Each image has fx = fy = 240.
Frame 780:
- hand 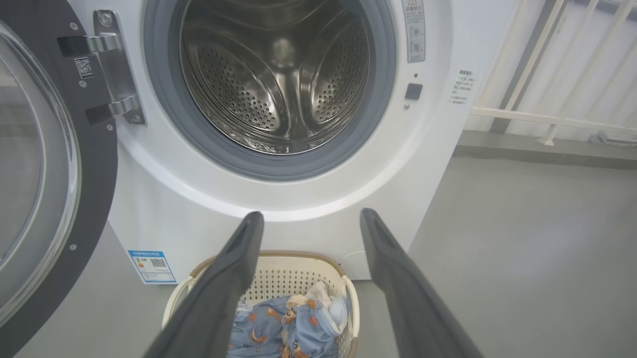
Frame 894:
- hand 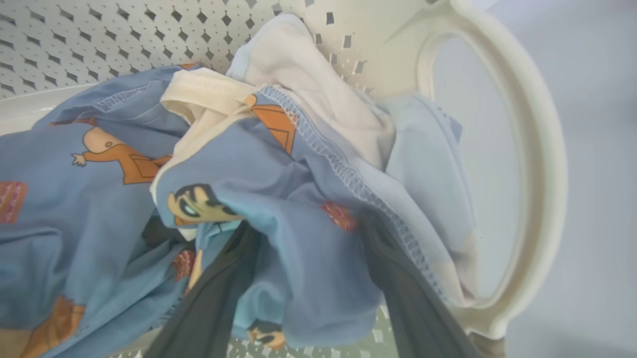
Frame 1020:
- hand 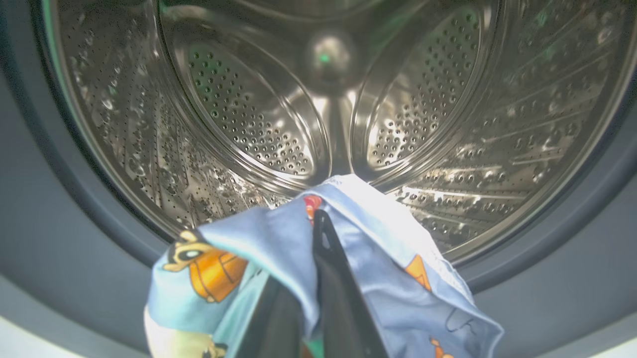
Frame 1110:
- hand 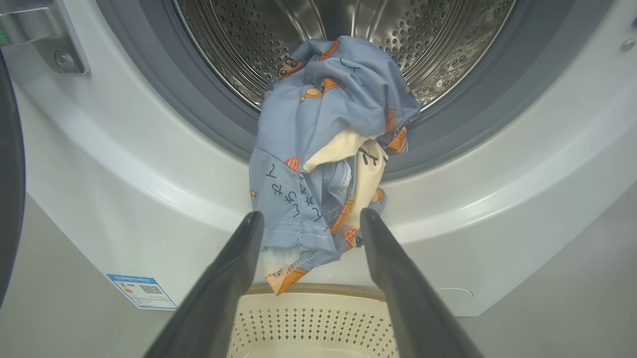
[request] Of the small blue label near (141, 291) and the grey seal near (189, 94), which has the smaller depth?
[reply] grey seal
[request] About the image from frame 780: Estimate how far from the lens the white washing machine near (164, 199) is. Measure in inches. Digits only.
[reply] 15.4
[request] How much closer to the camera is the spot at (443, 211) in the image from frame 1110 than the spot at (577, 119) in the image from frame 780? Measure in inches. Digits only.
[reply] 36.7
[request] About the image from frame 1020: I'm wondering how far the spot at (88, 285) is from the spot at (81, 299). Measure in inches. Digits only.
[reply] 0.3
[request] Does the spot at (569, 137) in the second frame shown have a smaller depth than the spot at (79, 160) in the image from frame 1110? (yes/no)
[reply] no
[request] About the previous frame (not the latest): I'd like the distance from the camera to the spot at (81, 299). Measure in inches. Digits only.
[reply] 4.4
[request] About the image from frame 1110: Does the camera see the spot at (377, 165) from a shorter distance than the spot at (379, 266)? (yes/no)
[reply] no
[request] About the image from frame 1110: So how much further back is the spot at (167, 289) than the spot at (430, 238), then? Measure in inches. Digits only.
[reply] 3.0
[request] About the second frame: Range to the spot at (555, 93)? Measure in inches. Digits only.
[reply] 12.7
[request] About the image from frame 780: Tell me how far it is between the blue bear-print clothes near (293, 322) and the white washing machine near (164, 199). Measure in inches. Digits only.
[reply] 11.4
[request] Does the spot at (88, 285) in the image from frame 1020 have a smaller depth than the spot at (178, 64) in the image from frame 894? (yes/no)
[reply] yes
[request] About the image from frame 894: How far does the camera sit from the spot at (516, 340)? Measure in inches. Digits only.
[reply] 11.3
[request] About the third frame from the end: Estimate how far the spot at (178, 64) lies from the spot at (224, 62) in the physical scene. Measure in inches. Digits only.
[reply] 1.1
